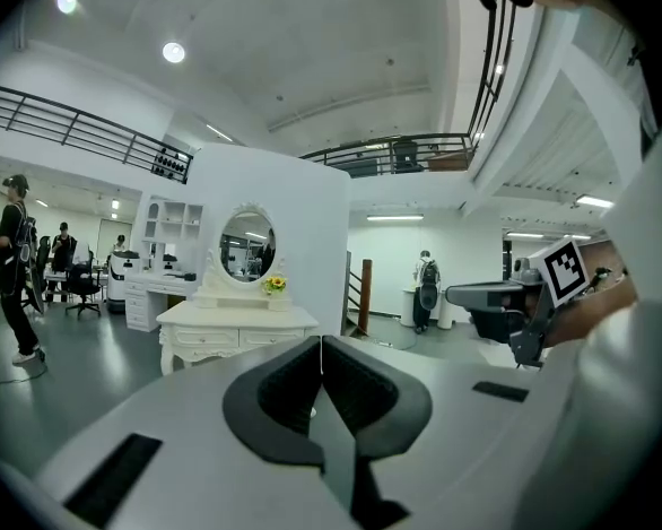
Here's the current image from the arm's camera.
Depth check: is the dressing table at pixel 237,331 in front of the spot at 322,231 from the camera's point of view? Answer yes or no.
Yes.

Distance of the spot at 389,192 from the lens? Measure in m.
Approximately 2.960 m.

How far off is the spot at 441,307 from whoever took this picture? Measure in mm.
Approximately 3299 mm.

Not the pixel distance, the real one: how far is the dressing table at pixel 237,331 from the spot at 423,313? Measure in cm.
Approximately 326.3 cm.

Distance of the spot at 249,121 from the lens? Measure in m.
Approximately 4.181 m.

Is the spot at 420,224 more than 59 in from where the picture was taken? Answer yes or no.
Yes.

